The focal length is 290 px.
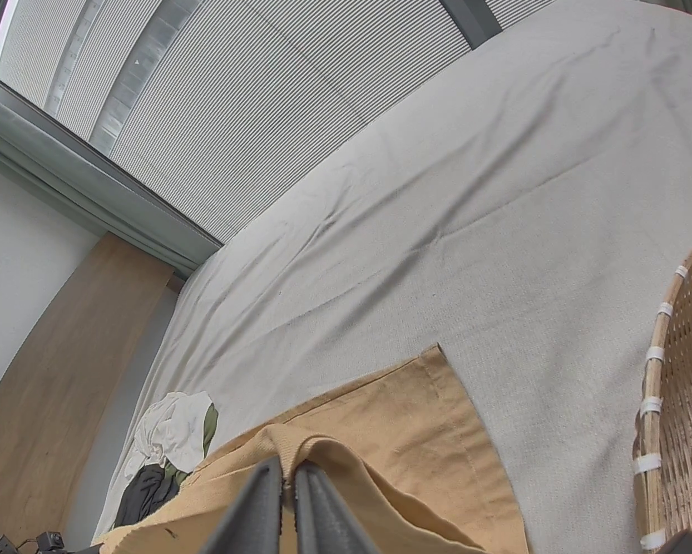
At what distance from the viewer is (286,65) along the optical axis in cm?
87.3

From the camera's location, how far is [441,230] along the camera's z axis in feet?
1.287

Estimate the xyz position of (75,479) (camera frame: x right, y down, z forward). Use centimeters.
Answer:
(-83.3, 63.7, 51.2)

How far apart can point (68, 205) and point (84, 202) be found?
0.125 m

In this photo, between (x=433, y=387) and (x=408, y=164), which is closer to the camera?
(x=433, y=387)

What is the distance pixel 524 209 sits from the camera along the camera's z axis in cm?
32.4

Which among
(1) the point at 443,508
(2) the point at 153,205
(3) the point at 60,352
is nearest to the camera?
(1) the point at 443,508

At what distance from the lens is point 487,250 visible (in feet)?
1.081

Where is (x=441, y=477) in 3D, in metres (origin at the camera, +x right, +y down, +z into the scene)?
(0.087, 0.162, 0.206)

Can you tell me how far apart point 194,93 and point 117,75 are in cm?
35.4

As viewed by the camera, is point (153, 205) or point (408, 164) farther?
point (153, 205)

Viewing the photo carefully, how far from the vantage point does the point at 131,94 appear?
0.849 m

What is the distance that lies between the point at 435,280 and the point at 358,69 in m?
0.904

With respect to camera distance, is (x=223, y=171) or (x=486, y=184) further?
(x=223, y=171)

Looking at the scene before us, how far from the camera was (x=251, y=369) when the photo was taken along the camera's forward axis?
19.10 inches

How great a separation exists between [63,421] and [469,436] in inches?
44.78

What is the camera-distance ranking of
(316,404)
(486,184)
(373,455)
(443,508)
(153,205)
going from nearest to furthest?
(443,508), (373,455), (316,404), (486,184), (153,205)

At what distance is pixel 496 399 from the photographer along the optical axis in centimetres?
22.7

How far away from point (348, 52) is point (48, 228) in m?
1.453

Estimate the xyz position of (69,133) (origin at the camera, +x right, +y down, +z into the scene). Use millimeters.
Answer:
(-1196, -709, 865)

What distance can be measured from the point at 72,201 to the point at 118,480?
1177mm

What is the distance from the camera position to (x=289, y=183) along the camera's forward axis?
1157 mm

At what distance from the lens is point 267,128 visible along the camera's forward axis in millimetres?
1011
